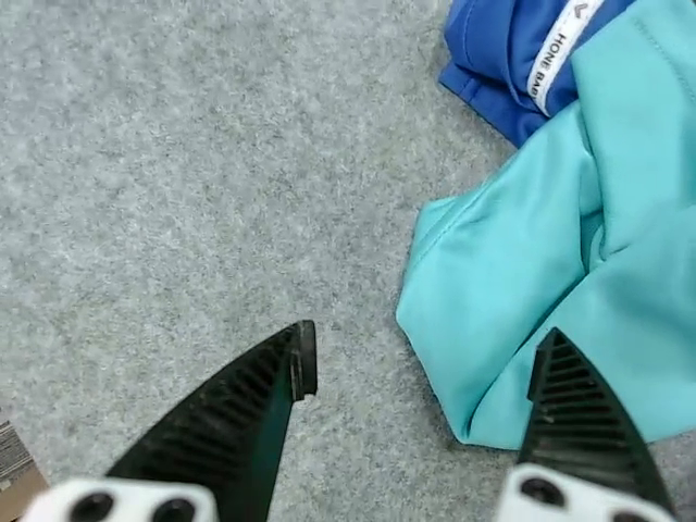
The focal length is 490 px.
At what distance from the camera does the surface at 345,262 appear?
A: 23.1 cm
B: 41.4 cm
A

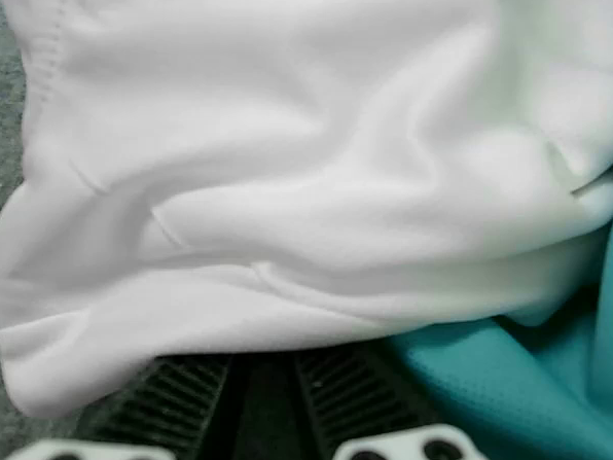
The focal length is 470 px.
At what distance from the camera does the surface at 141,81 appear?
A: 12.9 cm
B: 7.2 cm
A

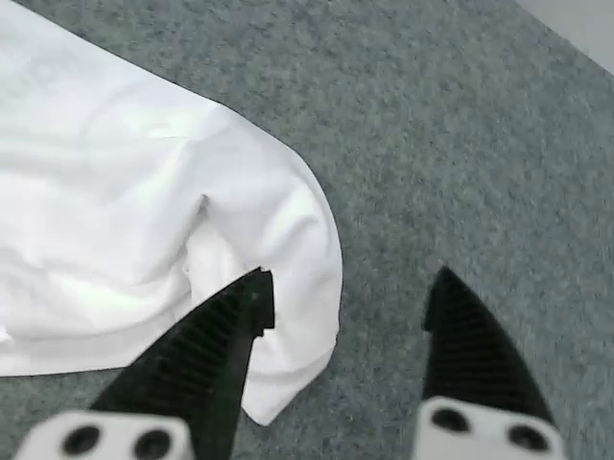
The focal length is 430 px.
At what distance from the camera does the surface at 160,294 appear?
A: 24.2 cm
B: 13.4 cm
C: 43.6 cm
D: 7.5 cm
A

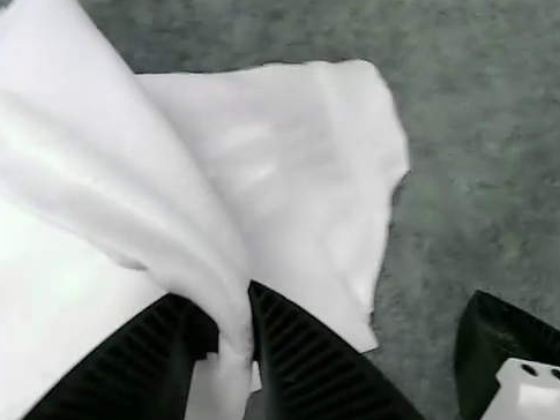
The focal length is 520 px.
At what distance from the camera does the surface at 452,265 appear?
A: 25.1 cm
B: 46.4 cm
A

